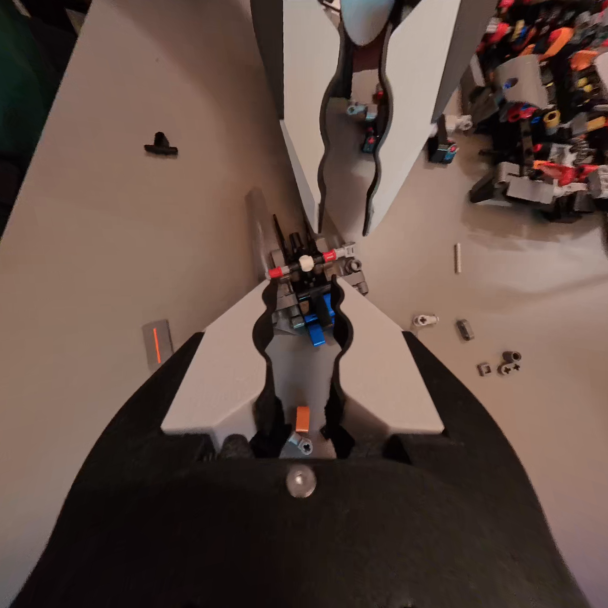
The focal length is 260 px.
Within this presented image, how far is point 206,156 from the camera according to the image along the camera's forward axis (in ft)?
0.667

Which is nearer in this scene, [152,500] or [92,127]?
[152,500]

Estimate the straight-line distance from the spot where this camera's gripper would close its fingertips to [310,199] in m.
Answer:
0.047

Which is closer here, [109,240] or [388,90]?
[388,90]

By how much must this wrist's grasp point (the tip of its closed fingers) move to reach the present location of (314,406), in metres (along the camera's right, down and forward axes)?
(0.006, 0.085, 0.021)

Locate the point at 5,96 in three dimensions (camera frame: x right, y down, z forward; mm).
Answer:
(-206, -143, 176)

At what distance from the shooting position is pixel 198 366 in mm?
79

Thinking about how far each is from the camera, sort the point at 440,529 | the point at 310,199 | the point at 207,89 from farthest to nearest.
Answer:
the point at 207,89 > the point at 310,199 > the point at 440,529

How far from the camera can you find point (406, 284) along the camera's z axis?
193mm

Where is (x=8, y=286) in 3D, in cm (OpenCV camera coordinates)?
(-20.3, -1.2, 17.5)

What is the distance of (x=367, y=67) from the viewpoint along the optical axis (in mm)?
157

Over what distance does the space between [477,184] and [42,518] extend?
0.371 metres

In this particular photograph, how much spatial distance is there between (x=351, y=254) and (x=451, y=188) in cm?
11.5

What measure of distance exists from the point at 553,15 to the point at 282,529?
1.159 ft

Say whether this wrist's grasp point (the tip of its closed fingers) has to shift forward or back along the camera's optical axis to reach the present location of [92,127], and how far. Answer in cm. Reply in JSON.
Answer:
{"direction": "forward", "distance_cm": 4.9}

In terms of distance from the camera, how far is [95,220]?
0.615ft

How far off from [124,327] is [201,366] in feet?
0.435

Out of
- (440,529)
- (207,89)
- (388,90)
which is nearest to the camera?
(440,529)

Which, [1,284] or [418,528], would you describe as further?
[1,284]

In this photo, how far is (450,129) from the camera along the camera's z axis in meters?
0.209

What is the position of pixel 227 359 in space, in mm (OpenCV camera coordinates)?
(-24, 18, 81)

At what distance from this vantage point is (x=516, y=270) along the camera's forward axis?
201 mm

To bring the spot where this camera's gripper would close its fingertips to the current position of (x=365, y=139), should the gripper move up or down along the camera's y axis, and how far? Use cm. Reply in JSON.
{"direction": "up", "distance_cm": 11.7}

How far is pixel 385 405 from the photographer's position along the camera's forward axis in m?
0.068

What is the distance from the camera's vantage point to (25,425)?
16.0cm

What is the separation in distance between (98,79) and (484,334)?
367 mm

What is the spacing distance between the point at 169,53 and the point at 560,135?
0.326m
